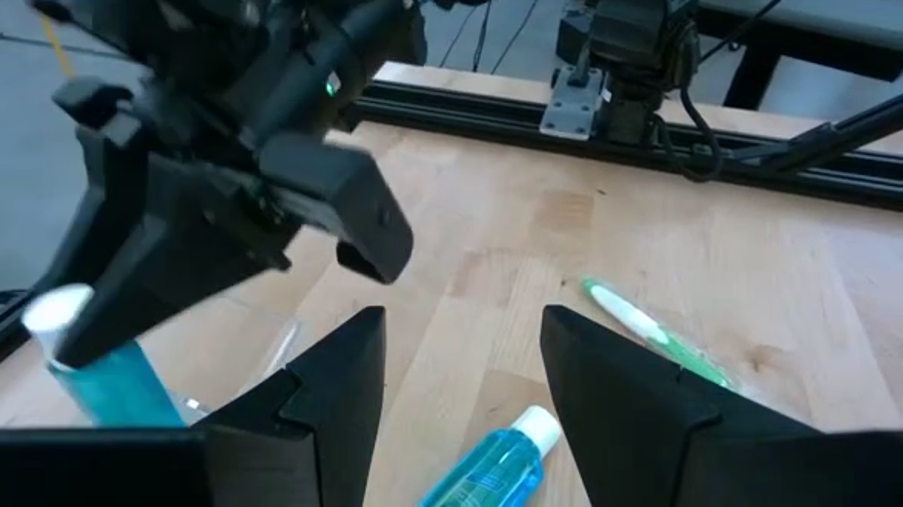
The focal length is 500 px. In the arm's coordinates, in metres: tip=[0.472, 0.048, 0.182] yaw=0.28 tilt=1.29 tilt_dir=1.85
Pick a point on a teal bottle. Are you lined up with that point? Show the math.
Teal bottle: at (495, 478)
Where the gripper would land, going straight down: below the picture
Gap right in the picture ≈ 0.029 m
Gap up in the picture ≈ 0.048 m
Picture right, in the arm's axes = (cos(yaw), sin(yaw)) = (cos(0.28), sin(0.28)) = (0.961, 0.276)
Picture up, in the arm's axes = (-sin(yaw), cos(yaw)) = (-0.276, 0.961)
Move = gap right × picture right + gap up × picture up = 0.029 × (0.961, 0.276) + 0.048 × (-0.276, 0.961) = (0.015, 0.054) m
New position = tip + move = (0.472, 0.048) + (0.015, 0.054) = (0.487, 0.102) m
Distance to move = √(0.015² + 0.054²) = 0.056 m
Lined up (within 0.02 m)? 0.056 ≥ 0.02, so no
